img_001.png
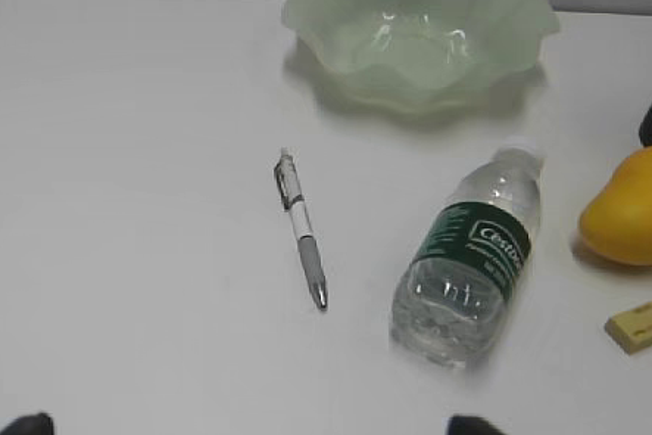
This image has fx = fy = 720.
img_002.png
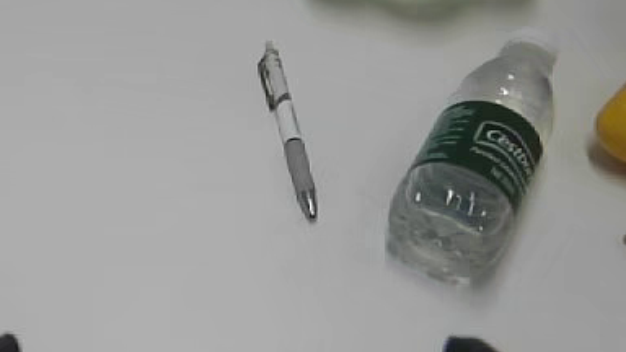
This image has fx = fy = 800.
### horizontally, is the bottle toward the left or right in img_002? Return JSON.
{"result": "right"}

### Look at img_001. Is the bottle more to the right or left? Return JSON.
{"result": "right"}

